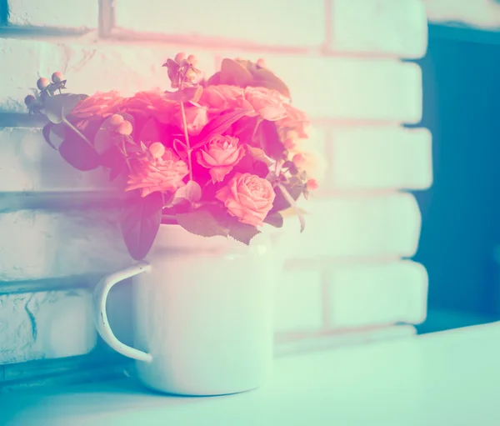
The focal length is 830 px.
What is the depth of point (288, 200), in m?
0.540
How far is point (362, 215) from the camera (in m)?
0.691
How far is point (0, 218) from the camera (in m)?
0.566
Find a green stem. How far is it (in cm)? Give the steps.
Pixel: (187, 140)
Opposite edges: (182, 101), (192, 179)
Span in the image = sqrt((192 - 182)^2 + (179 - 101)^2) = 79 px
Actual span ≈ 4.8 cm
Distance from the camera = focal length * actual span / span in the image = 830 * 4.8 / 79 = 50.4 cm
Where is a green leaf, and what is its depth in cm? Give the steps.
Pixel: (142, 224)
Opposite edges: (132, 258), (150, 193)
Span in the image = sqrt((150 - 132)^2 + (258 - 193)^2) = 67 px
Actual span ≈ 4.1 cm
Distance from the camera = focal length * actual span / span in the image = 830 * 4.1 / 67 = 50.8 cm
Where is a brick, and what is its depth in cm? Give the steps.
Pixel: (349, 87)
Opposite edges: (219, 53), (421, 98)
Span in the image = sqrt((421 - 219)^2 + (98 - 53)^2) = 207 px
Actual span ≈ 17.1 cm
Distance from the camera = focal length * actual span / span in the image = 830 * 17.1 / 207 = 68.6 cm
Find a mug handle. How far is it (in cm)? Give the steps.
Pixel: (103, 316)
Opposite edges: (114, 273), (119, 353)
Span in the image = sqrt((119 - 114)^2 + (353 - 273)^2) = 80 px
Actual span ≈ 5.1 cm
Distance from the camera = focal length * actual span / span in the image = 830 * 5.1 / 80 = 52.9 cm
